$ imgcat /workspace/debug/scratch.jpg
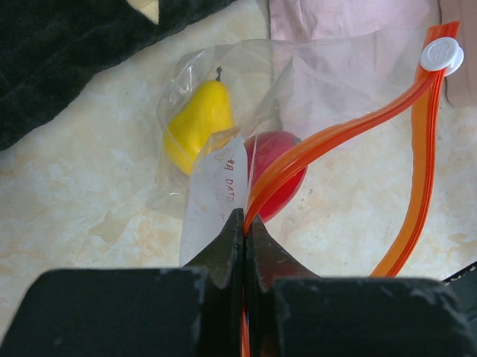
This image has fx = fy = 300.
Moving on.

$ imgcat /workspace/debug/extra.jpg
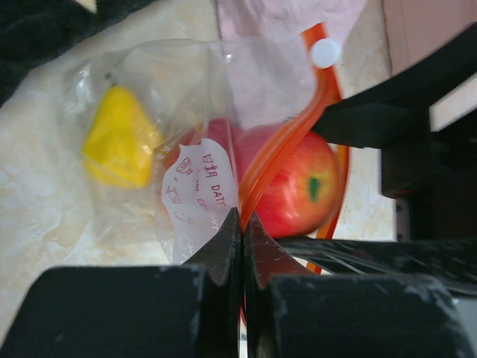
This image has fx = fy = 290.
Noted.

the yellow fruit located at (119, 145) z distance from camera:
27.3 cm
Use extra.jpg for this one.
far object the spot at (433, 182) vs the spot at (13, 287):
The spot at (13, 287)
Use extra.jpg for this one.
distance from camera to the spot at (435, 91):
15.9 cm
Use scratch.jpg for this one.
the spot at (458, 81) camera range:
36.7 cm
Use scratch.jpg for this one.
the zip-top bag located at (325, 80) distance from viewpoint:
34.0 cm
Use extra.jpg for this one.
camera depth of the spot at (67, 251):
29.3 cm
